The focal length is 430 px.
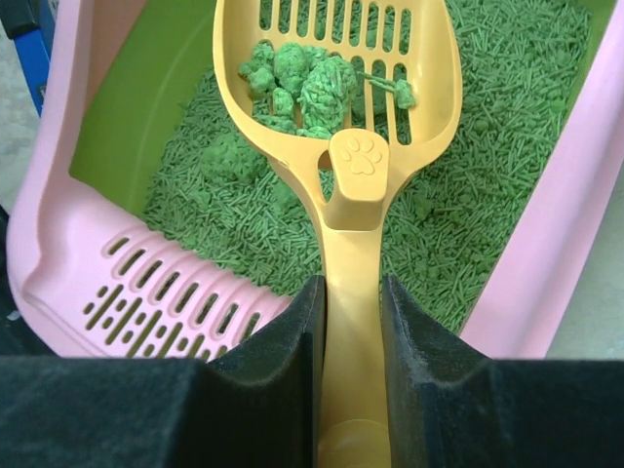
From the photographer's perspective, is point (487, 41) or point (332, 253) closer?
point (332, 253)

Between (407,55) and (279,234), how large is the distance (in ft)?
0.428

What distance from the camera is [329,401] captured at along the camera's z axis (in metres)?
0.123

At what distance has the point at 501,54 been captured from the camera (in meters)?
0.258

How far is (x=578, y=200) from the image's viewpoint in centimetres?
13.6

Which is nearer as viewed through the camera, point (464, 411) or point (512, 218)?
point (464, 411)

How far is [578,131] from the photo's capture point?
0.133m

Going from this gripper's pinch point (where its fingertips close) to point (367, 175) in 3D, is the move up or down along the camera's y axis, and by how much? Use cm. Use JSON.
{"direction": "up", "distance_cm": 3.6}

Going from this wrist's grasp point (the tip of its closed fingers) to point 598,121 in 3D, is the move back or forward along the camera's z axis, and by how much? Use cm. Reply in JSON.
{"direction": "back", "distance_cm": 1.8}

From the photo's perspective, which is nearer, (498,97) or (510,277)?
(510,277)

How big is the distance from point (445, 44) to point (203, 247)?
191 mm

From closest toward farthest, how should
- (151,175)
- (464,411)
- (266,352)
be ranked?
1. (464,411)
2. (266,352)
3. (151,175)

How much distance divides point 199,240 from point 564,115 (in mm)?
246

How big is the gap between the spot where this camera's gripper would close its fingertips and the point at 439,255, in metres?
0.118

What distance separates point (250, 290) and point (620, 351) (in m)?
0.216

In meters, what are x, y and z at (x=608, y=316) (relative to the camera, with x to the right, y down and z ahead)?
(0.178, 0.049, 0.233)

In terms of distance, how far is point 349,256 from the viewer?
139mm

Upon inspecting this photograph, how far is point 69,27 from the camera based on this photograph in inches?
8.33

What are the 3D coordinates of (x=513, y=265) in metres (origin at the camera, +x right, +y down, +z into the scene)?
(0.073, 0.011, 0.145)

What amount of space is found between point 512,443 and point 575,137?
0.448 ft

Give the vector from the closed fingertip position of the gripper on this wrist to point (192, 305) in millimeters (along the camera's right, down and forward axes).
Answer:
(-71, 16, 58)

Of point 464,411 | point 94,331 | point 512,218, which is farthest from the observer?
point 512,218

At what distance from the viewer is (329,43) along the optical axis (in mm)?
198

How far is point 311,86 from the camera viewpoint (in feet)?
0.584

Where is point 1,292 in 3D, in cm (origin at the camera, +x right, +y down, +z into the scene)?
(-22.8, 4.4, 33.7)

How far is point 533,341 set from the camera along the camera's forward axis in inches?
6.21

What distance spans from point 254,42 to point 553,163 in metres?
0.135
